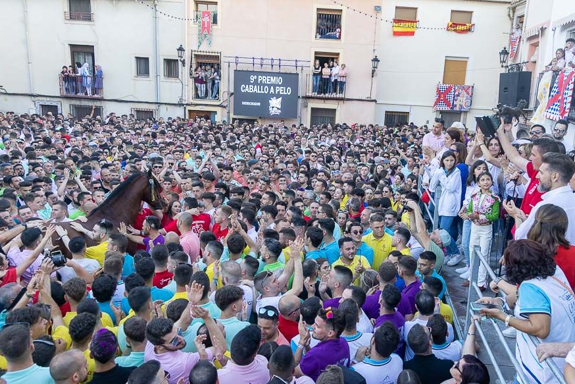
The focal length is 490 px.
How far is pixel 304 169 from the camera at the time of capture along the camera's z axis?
10.8 meters

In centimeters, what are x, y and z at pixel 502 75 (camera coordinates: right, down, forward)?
(772, -417, 1723)

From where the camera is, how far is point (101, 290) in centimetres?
462

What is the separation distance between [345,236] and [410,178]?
4.28m

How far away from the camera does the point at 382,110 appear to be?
26.4m

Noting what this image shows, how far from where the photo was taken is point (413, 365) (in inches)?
146

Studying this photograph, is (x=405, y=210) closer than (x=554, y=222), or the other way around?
(x=554, y=222)

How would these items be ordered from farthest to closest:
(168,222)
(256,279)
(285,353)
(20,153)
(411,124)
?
(411,124) > (20,153) > (168,222) > (256,279) > (285,353)

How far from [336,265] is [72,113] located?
24.4 metres

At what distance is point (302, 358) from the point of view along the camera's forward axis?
12.3 ft

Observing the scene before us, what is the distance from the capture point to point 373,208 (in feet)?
23.2

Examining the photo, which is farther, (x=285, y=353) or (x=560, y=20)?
(x=560, y=20)

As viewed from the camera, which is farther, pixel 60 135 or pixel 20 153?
pixel 60 135

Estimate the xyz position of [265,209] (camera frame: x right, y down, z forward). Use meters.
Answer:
(-0.32, 0.26, 7.44)

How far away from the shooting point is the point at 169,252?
6000 millimetres

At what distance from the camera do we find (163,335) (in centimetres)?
358

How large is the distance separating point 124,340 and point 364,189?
5495 mm

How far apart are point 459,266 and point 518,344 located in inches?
160

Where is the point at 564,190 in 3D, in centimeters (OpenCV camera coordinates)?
(229, -2, 394)

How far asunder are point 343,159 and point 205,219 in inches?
273

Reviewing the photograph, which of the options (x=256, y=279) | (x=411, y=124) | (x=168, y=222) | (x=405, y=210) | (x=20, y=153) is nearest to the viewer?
(x=256, y=279)

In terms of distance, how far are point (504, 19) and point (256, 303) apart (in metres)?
24.8

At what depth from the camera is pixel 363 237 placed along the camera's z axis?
6454 millimetres
